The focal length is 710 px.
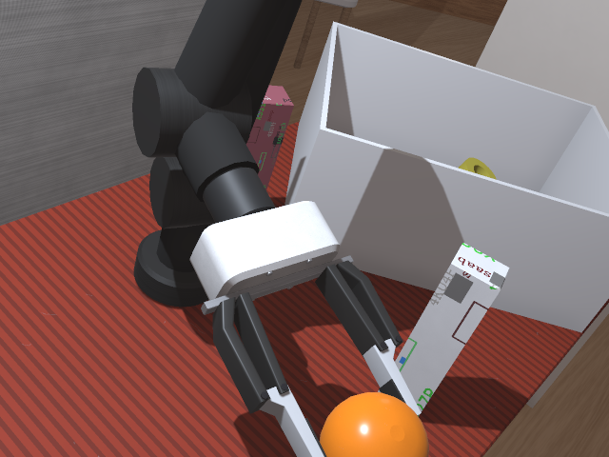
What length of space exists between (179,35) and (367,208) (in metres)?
0.637

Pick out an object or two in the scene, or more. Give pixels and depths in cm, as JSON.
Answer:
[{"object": "box", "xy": [449, 321], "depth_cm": 63.3}]

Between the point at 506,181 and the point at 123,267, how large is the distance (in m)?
0.635

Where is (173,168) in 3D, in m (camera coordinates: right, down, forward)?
(-0.119, -0.055, 0.649)

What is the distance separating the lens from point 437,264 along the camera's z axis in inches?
33.40

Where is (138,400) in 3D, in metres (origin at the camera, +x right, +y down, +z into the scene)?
(-0.148, 0.153, 0.634)

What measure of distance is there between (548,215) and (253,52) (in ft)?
1.394

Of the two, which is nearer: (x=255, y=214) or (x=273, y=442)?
(x=255, y=214)

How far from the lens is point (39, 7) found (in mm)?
1016

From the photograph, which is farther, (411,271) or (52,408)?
(411,271)

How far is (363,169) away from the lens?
30.55 inches

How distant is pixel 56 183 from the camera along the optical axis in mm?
1263

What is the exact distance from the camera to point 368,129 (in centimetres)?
107.8

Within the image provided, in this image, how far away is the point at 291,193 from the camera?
866 millimetres

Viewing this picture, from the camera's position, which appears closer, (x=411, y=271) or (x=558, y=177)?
(x=411, y=271)

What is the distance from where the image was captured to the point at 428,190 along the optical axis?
78.6 cm

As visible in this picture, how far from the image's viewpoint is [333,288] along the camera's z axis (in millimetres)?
523

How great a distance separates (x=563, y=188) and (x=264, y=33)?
0.670 m
